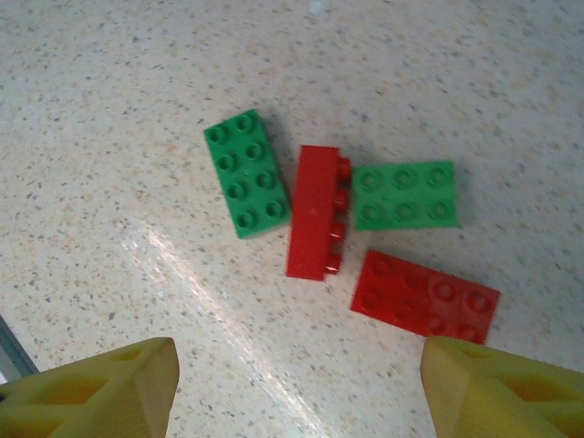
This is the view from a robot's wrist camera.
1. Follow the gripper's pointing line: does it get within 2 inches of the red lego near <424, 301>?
No
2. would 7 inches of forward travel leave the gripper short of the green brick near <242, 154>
No
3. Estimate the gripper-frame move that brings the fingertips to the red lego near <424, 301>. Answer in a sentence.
Measured from the fingertips in the gripper's own frame, the red lego near <424, 301> lies 2.4 inches to the right, 1.4 inches down and 2.6 inches forward.
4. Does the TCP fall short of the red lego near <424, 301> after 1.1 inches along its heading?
Yes
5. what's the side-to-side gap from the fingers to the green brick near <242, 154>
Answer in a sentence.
The arm's lateral step to align the jaws with the green brick near <242, 154> is 1.1 inches to the left.
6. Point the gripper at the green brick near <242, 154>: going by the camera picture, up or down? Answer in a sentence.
Aiming the end effector at the green brick near <242, 154> requires, in the camera image, a move up.
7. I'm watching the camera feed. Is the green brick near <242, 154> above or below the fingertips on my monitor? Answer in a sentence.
The green brick near <242, 154> appears above the fingertips in the 2D image.
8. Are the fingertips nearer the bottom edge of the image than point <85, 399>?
No.
